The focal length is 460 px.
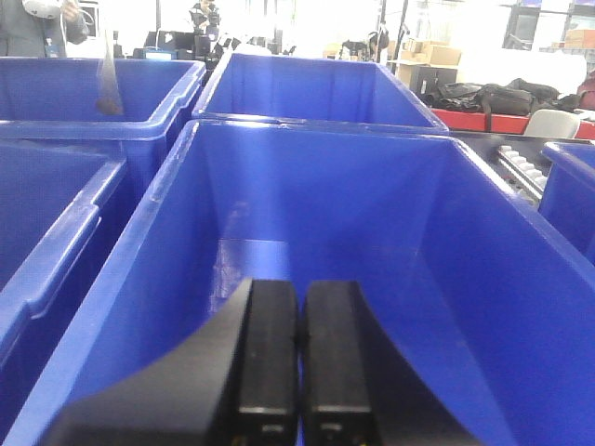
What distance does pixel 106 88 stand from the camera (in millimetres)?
725

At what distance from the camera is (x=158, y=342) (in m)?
0.38

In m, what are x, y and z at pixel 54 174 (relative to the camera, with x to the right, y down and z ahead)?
(-0.238, -0.030, 0.469)

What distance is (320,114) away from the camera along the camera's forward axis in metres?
1.03

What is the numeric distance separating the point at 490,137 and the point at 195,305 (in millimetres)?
882

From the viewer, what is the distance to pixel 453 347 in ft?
1.61

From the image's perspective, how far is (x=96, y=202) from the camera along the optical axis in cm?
38.6

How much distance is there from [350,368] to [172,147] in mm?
482

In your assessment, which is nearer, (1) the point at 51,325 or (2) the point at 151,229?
(1) the point at 51,325

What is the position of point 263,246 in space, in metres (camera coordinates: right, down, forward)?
(-0.034, 0.060, 0.633)

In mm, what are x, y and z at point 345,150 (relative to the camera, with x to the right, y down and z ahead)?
(74, -69, 592)

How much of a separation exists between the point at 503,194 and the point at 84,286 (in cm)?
39.1

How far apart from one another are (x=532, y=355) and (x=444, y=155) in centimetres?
28.3

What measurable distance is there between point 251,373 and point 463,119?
101.58 inches

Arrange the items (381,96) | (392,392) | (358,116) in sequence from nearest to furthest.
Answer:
(392,392)
(381,96)
(358,116)

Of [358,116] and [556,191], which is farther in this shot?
[358,116]

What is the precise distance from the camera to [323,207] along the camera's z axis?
626 millimetres

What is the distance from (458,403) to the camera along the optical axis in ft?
1.40

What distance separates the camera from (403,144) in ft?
1.94

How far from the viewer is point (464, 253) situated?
523 mm

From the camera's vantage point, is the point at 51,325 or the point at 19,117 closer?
the point at 51,325

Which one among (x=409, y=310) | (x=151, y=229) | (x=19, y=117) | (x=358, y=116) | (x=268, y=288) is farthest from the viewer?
(x=358, y=116)

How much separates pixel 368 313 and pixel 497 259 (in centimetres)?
39.8
